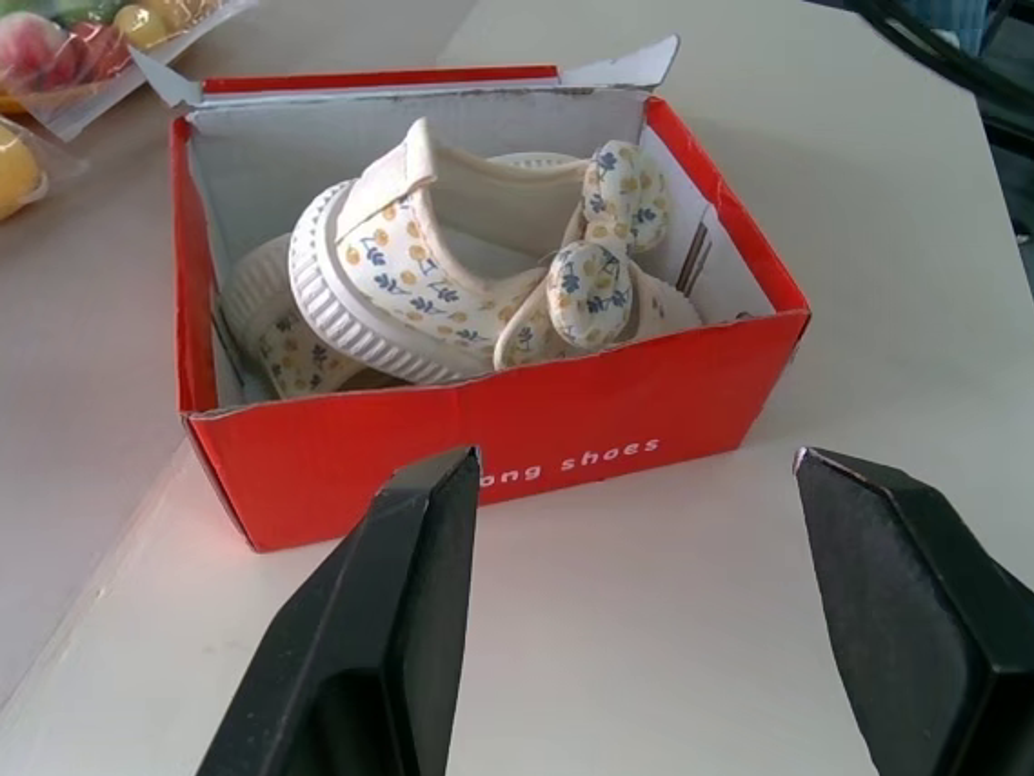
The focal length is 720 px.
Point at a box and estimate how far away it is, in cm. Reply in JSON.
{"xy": [297, 467], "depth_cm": 21.4}
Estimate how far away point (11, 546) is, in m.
0.23
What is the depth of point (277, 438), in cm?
20.2
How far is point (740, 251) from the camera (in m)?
0.27
